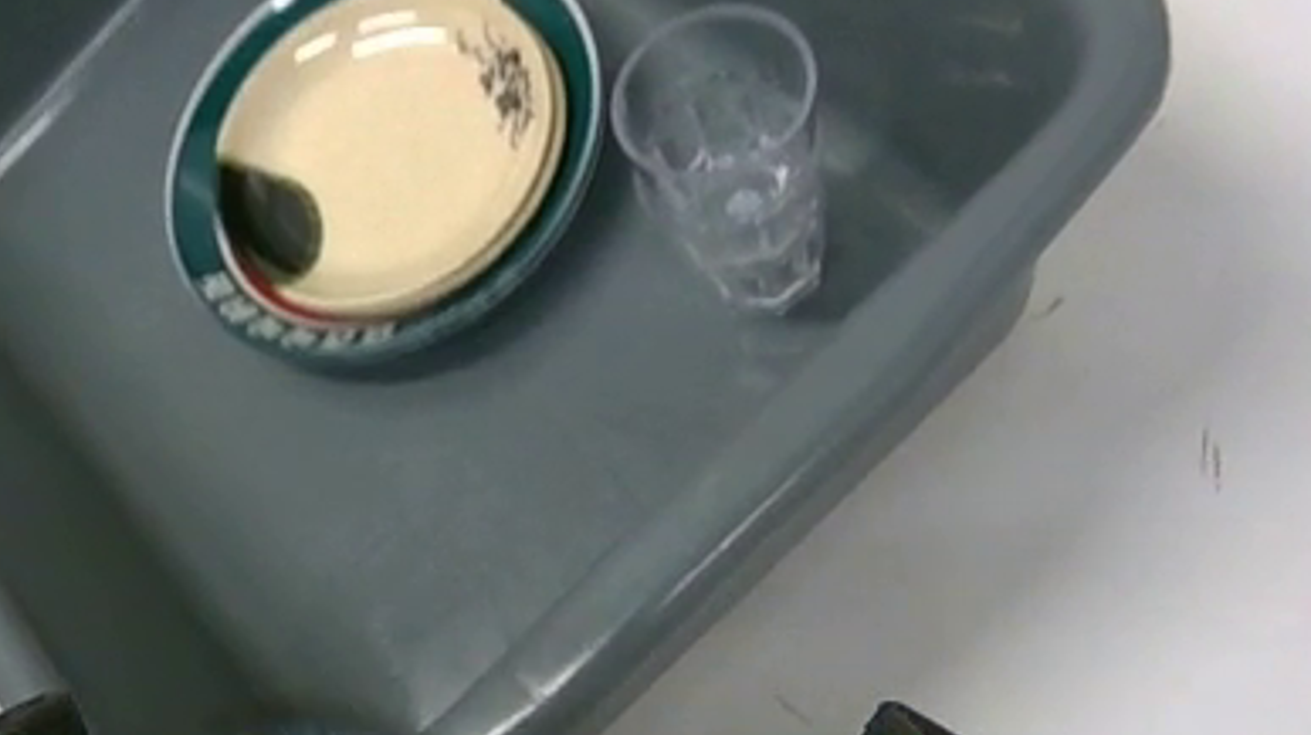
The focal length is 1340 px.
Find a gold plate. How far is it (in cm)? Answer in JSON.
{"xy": [408, 103], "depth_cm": 57.5}
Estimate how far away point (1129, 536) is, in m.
0.438
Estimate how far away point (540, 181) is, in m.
0.529
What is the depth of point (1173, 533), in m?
0.433
